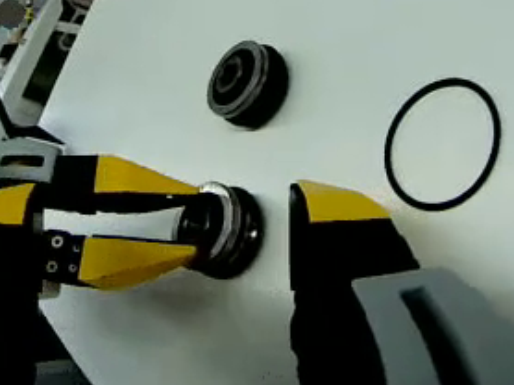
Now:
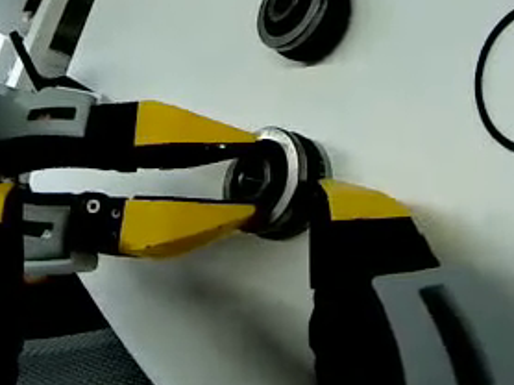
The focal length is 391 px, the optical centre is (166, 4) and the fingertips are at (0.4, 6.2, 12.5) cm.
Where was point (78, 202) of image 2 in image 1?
[44, 238]
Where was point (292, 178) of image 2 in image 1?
[227, 225]
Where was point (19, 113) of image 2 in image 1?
out of view
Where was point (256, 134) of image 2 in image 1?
[199, 187]
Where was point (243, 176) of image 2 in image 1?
[187, 222]
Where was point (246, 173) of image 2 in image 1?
[190, 219]
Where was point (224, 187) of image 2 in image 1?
[173, 230]
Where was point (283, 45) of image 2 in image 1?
[228, 112]
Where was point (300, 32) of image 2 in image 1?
[241, 102]
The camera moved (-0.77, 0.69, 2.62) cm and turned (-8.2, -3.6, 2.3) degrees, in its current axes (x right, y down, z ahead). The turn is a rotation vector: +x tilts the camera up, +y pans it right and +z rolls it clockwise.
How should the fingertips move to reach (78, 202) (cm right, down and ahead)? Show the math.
Same point in image 1: (44, 238)
Lens distortion: too large to triangulate
Depth ≈ 13.1 cm
Right of the camera ≈ -3.3 cm
Down from the camera ≈ 7.4 cm
From the fingertips = (right, down, depth) - fingertips = (-3.3, 7.4, 13.1) - (0.4, 6.2, 12.5) = (-3.7, 1.2, 0.6) cm
Between the fingers? maybe
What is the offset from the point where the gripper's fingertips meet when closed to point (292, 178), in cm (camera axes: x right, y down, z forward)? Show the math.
Same point in image 1: (227, 225)
Lens distortion: too large to triangulate
Depth ≈ 11.7 cm
Right of the camera ≈ 4.2 cm
Down from the camera ≈ 5.8 cm
From the fingertips = (right, down, depth) - fingertips = (4.2, 5.8, 11.7) - (0.4, 6.2, 12.5) = (3.8, -0.4, -0.8) cm
Between the fingers? maybe
